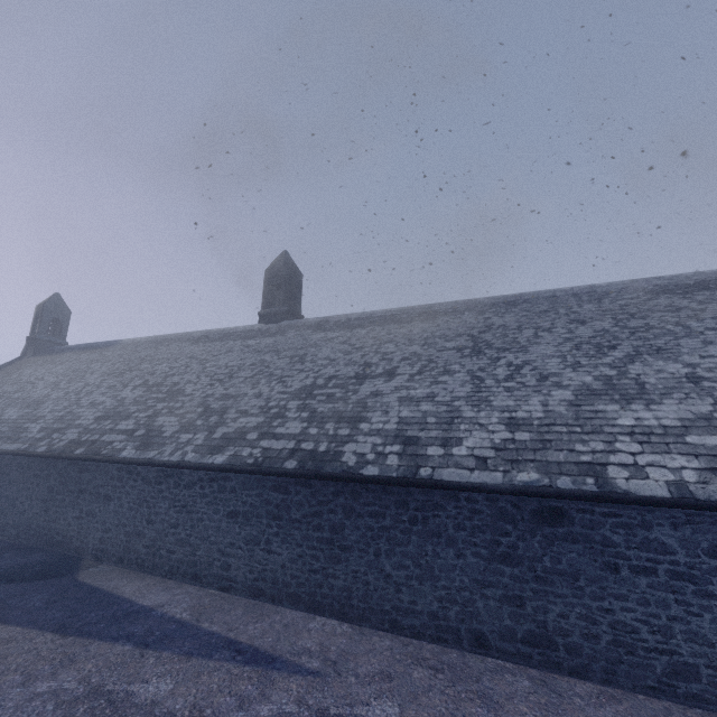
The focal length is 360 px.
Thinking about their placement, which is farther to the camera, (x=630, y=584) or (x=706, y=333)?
(x=706, y=333)

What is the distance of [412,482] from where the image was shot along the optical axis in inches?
282

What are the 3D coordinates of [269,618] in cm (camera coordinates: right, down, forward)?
(-182, 533, 734)

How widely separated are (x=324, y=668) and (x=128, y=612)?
4.54m

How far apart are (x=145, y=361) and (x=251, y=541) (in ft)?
42.6

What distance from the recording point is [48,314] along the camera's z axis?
2494cm

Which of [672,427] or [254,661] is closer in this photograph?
[254,661]

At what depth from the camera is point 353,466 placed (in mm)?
7875

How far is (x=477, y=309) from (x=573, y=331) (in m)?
3.75

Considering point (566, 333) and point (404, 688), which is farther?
point (566, 333)

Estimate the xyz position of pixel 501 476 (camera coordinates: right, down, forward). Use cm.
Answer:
(267, 221, 670)

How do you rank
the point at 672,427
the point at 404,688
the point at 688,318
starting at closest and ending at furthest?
the point at 404,688, the point at 672,427, the point at 688,318

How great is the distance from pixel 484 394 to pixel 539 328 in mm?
3777

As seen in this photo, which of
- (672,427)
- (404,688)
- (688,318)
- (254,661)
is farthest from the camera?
(688,318)

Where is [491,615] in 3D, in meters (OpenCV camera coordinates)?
(2.35, 4.55, 6.35)

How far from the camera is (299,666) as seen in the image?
5867 millimetres

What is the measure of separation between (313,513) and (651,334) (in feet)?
31.6

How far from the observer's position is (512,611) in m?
6.24

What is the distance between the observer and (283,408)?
10.7 meters

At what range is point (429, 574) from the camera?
270 inches

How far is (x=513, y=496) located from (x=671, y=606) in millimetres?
2555

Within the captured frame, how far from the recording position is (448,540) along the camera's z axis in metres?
6.86

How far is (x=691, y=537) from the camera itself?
219 inches
